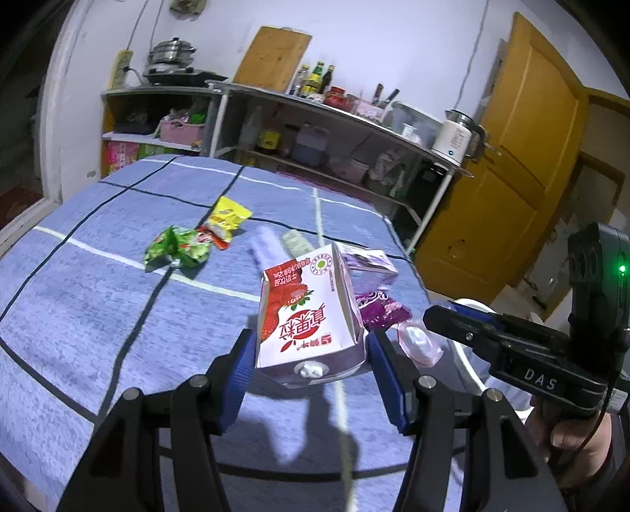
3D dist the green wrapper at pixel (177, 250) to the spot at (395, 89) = 55.6 inches
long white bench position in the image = long white bench not visible
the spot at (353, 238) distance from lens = 15.4 inches
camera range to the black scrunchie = not found
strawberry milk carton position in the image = (307, 315)
